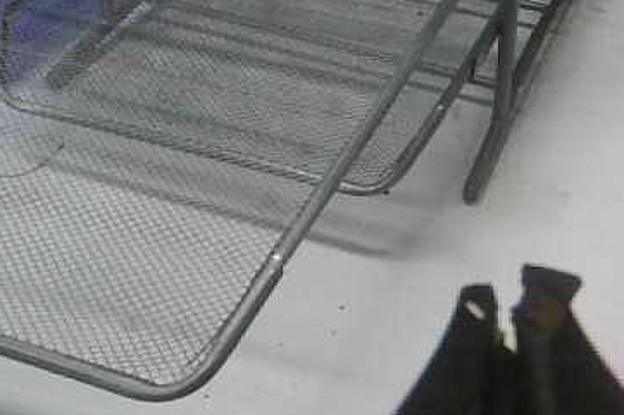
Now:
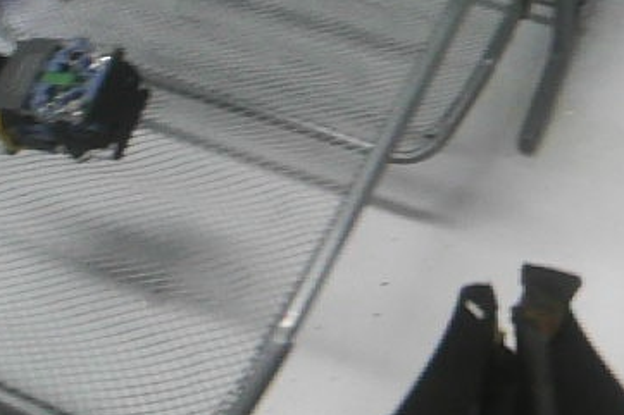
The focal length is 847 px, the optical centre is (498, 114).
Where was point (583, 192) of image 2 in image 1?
[519, 233]
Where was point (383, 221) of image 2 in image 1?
[340, 258]
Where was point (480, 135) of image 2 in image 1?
[428, 189]
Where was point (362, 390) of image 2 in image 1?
[321, 392]
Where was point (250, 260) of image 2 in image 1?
[220, 290]
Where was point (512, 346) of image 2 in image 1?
on the gripper
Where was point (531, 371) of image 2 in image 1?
on the gripper
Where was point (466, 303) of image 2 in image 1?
on the gripper
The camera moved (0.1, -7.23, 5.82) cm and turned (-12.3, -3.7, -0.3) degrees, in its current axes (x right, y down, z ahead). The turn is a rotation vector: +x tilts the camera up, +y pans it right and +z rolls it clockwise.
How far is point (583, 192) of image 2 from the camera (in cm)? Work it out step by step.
In image 1: (519, 233)
Lens distortion: small
Without the rotation = (519, 233) rotated by (12.3, 3.7, 0.3) degrees = (574, 51)
Parallax in y = 51 - 192 = -141 px
Pixels from centre = 51 - 114 = -63 px
Depth = (focal length * move down - pixels from centre * move ahead) / parallax = (847 * (-7.23) - (-63) * 5.82) / (-141) = (-6123.81 - (-366.66)) / (-141) = -5757.15 / (-141) = 40.8 cm
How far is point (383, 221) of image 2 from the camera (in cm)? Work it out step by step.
In image 1: (340, 258)
Lens distortion: small
Without the rotation = (340, 258) rotated by (12.3, 3.7, 0.3) degrees = (398, 74)
Parallax in y = 74 - 221 = -147 px
Pixels from centre = 74 - 114 = -40 px
Depth = (focal length * move down - pixels from centre * move ahead) / parallax = (847 * (-7.23) - (-40) * 5.82) / (-147) = (-6123.81 - (-232.8)) / (-147) = -5891.01 / (-147) = 40.1 cm
